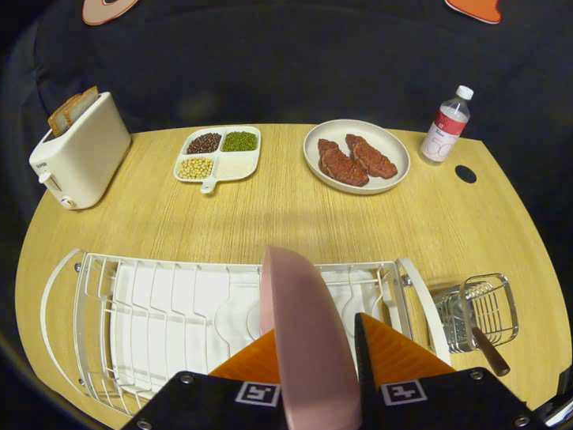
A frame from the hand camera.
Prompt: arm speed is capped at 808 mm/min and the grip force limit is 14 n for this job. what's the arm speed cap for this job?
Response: 808 mm/min

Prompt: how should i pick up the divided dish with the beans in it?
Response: keep it level and lift it slowly so nothing spills out of the compartments.

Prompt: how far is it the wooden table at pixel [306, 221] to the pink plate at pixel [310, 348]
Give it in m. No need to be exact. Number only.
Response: 0.28

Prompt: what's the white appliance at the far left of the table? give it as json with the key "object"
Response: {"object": "toaster"}

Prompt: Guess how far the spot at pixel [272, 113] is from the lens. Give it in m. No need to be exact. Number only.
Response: 0.55

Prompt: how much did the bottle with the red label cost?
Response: can't tell from the photo

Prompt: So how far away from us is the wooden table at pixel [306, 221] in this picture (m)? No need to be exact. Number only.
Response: 0.36

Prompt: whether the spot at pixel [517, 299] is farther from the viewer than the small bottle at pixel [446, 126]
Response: no

